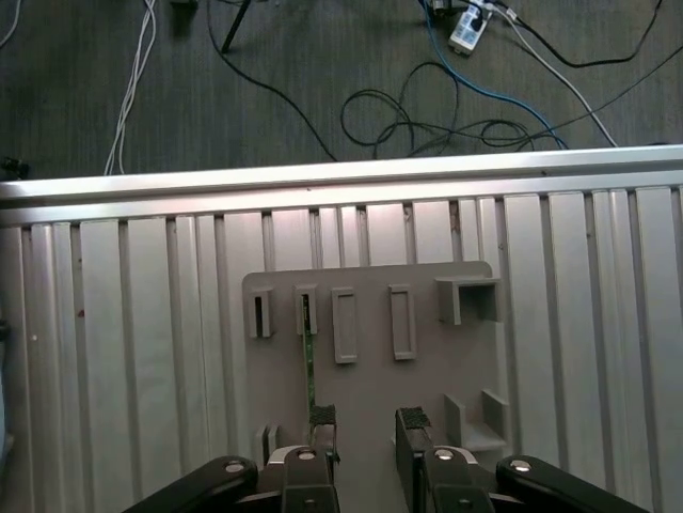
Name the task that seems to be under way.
Handling a thin part in a slotted holder

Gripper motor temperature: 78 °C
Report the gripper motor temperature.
78 °C

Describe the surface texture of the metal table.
It has long parallel grooves running along silvery metal strips.

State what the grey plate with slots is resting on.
The grey plate is resting on the grooved metal table.

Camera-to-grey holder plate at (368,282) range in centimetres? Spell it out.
Thirty-five centimetres

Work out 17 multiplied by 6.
102

